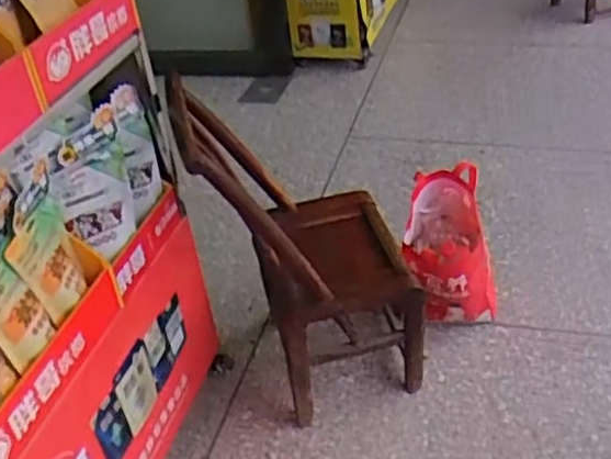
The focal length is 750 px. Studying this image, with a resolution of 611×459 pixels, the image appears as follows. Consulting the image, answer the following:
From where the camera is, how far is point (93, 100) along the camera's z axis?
1.318 meters

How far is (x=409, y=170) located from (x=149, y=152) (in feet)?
3.955

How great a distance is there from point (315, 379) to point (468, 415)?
0.339m

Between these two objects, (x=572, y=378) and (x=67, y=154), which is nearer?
(x=67, y=154)

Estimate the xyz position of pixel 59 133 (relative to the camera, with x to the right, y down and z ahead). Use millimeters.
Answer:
(-399, -157, 1253)

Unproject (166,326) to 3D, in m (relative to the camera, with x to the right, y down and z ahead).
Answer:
(-0.265, 0.186, 1.464)

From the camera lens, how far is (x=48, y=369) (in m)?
1.117

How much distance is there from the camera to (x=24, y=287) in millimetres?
1090

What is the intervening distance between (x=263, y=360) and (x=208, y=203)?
602mm

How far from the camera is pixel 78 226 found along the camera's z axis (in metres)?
1.238

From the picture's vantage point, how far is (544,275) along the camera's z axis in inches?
73.50

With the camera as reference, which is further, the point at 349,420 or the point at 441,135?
the point at 441,135

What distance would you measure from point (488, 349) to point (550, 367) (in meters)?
0.139

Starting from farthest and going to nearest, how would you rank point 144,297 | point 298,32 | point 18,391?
1. point 298,32
2. point 144,297
3. point 18,391

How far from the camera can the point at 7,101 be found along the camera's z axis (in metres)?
0.993

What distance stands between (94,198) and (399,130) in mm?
1414

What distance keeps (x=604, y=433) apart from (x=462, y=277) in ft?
1.393

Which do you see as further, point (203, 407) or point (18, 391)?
point (203, 407)

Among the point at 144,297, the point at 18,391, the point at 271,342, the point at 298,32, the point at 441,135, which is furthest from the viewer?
the point at 298,32

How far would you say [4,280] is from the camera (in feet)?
3.458

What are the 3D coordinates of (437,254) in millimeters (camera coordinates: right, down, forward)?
(279, 52, 1574)

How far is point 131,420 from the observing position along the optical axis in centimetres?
134.1

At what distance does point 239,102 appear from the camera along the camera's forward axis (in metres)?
2.865
